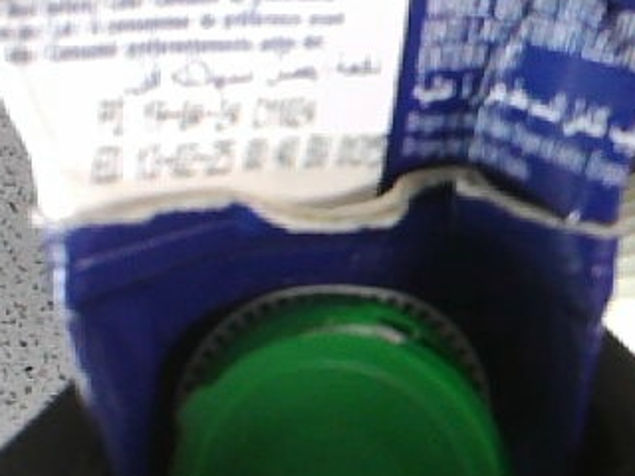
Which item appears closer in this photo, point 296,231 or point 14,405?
point 296,231

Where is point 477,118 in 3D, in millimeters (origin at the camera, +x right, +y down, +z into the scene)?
(15, -11, 87)

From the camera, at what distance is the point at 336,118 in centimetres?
8.4

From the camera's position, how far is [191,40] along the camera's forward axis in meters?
0.077

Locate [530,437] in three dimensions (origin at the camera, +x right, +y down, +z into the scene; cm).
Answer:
(2.1, 1.9, 9.7)

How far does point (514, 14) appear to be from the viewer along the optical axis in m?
0.081

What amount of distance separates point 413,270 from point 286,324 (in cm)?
1.4

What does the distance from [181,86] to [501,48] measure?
28mm

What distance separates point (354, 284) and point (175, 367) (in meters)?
0.018

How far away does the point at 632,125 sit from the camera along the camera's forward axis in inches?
3.11

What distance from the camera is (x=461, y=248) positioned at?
0.305ft

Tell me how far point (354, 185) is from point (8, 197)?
22.6 centimetres

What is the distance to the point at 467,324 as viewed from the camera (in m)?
0.097

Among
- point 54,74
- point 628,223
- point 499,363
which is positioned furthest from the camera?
point 628,223

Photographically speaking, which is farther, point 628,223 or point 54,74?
point 628,223

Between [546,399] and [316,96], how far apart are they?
37mm

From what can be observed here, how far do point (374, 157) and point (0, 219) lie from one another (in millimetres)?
228

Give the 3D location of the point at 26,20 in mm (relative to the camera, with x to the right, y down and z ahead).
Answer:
(-22, -16, 74)

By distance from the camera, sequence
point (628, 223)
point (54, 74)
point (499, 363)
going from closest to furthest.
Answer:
point (54, 74)
point (499, 363)
point (628, 223)

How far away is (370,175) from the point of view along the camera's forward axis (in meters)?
0.088

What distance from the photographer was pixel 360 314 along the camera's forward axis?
0.292ft

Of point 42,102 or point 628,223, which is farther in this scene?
point 628,223

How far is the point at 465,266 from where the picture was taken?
9.4 centimetres
